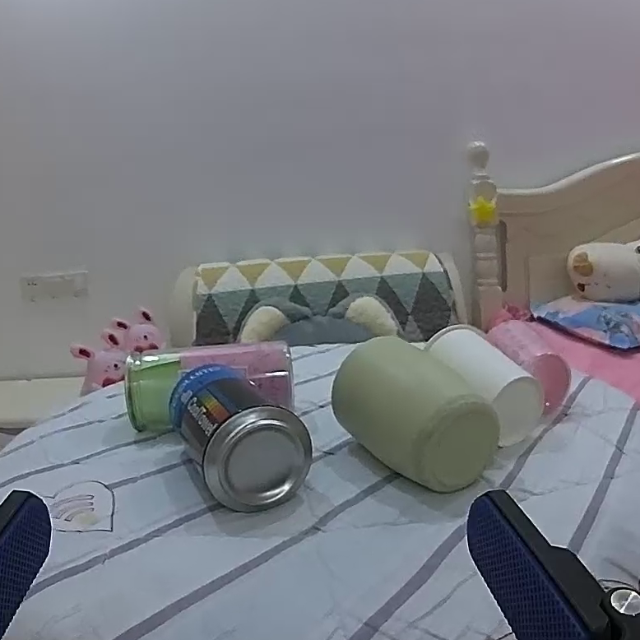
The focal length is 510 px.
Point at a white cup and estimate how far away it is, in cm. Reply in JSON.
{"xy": [511, 391], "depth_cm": 30.0}
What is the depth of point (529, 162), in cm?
125.2
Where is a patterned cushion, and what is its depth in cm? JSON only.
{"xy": [415, 287], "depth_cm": 121.0}
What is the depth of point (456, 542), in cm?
22.1
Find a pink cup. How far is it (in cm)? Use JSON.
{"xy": [515, 339], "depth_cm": 37.6}
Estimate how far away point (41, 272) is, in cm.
151.1
